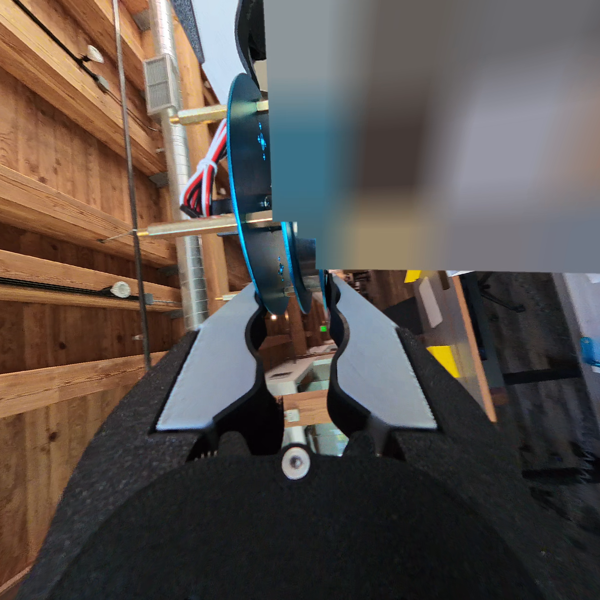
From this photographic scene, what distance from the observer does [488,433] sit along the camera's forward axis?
0.061 metres

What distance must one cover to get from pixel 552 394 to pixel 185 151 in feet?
13.497

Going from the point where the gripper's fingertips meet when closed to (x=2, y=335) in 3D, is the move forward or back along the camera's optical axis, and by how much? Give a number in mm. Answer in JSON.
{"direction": "forward", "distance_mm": 1423}

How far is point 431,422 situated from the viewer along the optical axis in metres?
0.063

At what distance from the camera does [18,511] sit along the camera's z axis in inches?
59.00

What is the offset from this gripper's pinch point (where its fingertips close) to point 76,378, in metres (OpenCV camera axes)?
(-1.479, 0.532, 1.513)

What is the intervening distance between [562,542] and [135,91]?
6.197 meters

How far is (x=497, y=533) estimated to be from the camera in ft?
0.143

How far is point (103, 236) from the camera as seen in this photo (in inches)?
82.41

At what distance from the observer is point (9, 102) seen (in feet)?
6.065

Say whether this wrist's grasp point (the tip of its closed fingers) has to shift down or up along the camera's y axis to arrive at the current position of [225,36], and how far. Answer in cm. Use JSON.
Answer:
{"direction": "up", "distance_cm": 11.6}

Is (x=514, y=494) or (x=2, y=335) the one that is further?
(x=2, y=335)

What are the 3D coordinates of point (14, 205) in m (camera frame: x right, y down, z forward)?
(-1.758, -0.581, 1.551)

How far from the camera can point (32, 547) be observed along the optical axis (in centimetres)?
152.8

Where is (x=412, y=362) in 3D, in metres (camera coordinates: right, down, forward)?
(0.036, 0.020, 0.080)

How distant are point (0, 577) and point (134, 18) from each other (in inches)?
233.18

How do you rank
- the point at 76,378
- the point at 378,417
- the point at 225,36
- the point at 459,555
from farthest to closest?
the point at 76,378 > the point at 225,36 > the point at 378,417 > the point at 459,555

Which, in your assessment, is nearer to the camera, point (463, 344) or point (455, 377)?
point (463, 344)

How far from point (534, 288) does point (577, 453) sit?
112.8cm

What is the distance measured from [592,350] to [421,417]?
0.909 m

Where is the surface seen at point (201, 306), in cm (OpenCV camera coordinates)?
(-104.4, 6.5, 267.3)

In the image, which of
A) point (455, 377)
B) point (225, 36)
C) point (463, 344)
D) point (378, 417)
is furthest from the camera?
point (455, 377)

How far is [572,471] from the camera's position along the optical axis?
1453 mm

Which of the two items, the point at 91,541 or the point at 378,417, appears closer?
the point at 91,541

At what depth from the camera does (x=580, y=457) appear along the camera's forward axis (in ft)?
5.476

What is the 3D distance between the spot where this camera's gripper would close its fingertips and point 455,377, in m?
1.713

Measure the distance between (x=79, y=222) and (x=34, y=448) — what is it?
61.72 inches
